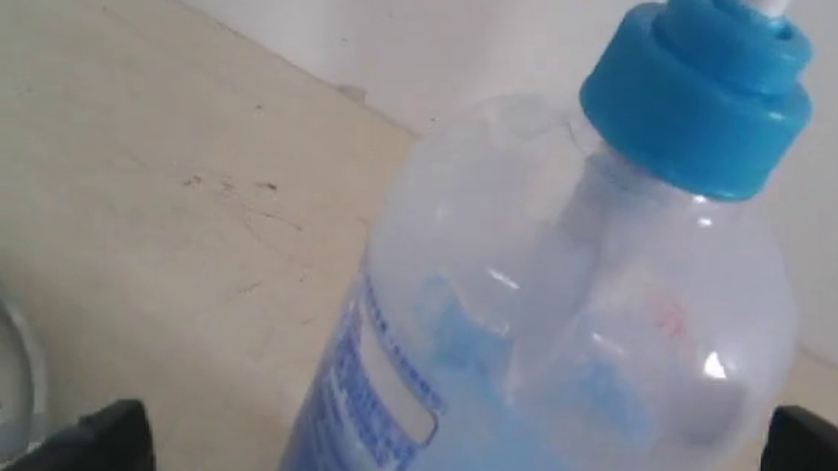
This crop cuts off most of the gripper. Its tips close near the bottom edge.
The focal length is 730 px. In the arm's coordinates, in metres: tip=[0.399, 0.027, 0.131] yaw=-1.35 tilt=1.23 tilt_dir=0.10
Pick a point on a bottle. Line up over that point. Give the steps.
Bottle: pixel (550, 379)
Going straight down, the gripper lands at: (469, 452)
Gap right in the image ~ 0.007 m
Gap up in the image ~ 0.006 m
Image right, in the arm's axes = (cos(yaw), sin(yaw)) = (cos(-1.35), sin(-1.35)) = (0.219, -0.976)
Image up, in the arm's axes = (-sin(yaw), cos(yaw)) = (0.976, 0.219)
Move = gap right * image right + gap up * image up = 0.007 * (0.219, -0.976) + 0.006 * (0.976, 0.219) = (0.007, -0.006) m
Goal = tip + move = (0.399, 0.027) + (0.007, -0.006) = (0.406, 0.021) m
Distance to move = sqrt(0.007**2 + (-0.006)**2) = 0.009 m
Lined up before moving (within 0.02 m)? 0.009 < 0.02, so yes
